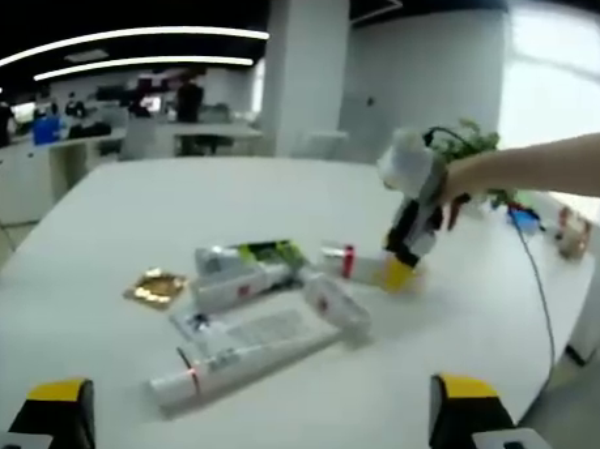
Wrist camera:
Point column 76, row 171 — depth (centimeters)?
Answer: 200.7 cm.
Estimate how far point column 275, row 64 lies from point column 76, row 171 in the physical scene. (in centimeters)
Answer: 235.9 cm.
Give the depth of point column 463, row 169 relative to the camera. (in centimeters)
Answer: 30.6 cm.
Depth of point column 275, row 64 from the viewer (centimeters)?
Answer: 276.5 cm.
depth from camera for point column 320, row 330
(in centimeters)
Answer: 26.4 cm.
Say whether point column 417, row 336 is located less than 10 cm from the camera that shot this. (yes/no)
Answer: No.
